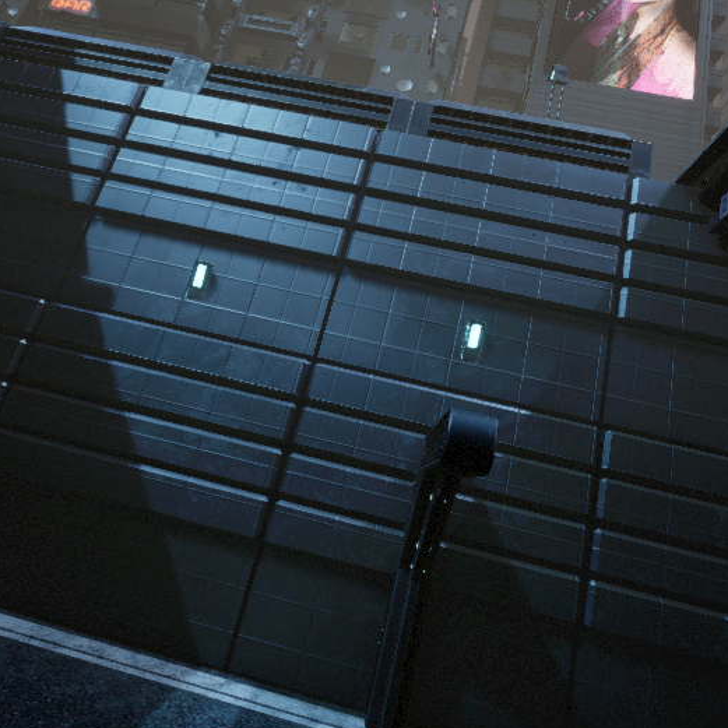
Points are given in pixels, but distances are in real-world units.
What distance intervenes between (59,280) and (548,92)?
84.0 ft

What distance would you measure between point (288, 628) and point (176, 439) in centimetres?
415

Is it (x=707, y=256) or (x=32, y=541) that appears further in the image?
(x=707, y=256)

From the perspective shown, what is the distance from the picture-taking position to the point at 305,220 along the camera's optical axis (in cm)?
1026

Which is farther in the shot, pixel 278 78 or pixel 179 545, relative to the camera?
pixel 278 78

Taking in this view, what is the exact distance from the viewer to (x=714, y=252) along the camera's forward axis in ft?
31.3

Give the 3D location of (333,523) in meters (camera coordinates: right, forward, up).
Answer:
(-0.57, 8.42, -3.01)

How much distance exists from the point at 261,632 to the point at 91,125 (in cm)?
1208

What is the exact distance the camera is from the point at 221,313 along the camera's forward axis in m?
9.88

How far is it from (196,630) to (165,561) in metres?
1.38

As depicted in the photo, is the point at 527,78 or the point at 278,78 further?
the point at 527,78

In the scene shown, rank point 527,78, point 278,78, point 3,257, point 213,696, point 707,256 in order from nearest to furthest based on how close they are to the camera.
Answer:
1. point 213,696
2. point 707,256
3. point 3,257
4. point 278,78
5. point 527,78

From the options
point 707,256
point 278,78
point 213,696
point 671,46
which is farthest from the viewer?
point 671,46

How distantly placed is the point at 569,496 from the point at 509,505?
112cm

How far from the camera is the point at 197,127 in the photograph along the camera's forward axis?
36.1 feet

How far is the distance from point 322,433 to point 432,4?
1245 inches

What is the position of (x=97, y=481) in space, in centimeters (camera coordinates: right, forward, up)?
(-518, 883, -229)

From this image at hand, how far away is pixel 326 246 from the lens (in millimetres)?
9970

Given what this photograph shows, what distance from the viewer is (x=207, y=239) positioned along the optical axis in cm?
1039

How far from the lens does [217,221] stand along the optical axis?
10.3 metres

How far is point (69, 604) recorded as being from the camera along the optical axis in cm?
847

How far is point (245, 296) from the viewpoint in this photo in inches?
392

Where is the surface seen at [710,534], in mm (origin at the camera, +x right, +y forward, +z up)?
(6416, 8063, -3153)
